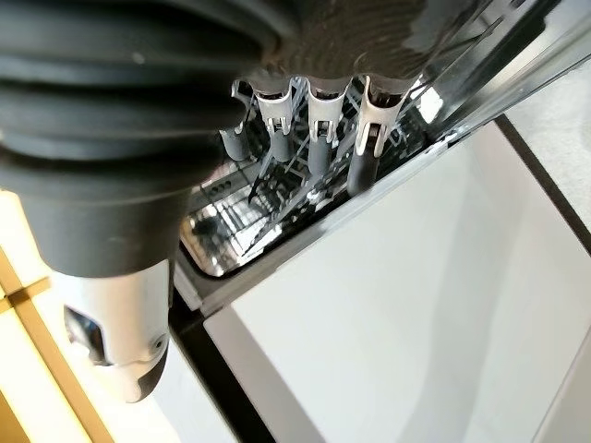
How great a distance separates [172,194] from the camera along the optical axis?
67 millimetres

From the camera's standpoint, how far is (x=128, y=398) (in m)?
0.104

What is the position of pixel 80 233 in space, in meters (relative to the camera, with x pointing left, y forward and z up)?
(0.044, 0.064, 0.001)

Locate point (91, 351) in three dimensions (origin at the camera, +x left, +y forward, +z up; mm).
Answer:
(54, 83, -33)

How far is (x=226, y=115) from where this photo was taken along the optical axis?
0.064 m

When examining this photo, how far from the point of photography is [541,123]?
701 mm

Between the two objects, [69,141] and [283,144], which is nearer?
[69,141]

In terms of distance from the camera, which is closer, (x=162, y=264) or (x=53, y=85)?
(x=53, y=85)

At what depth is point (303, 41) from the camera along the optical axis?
6.8 centimetres

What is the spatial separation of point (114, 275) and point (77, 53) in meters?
0.049

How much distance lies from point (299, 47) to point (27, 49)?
5.3 centimetres

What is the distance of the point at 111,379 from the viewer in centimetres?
9.4

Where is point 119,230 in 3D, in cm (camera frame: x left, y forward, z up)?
(3.6, 6.6, 0.1)

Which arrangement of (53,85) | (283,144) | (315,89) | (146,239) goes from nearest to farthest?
(53,85), (146,239), (315,89), (283,144)

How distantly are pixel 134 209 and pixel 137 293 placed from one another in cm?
2.8

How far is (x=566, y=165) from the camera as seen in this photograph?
0.704 m

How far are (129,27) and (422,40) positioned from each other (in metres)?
0.070

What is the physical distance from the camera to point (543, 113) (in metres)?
0.694

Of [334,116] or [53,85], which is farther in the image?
[334,116]

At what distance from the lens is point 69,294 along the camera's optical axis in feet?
0.244

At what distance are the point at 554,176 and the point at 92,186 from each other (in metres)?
0.967

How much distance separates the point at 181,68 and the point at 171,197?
0.028 m

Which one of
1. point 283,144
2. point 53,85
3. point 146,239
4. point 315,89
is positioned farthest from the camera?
point 283,144
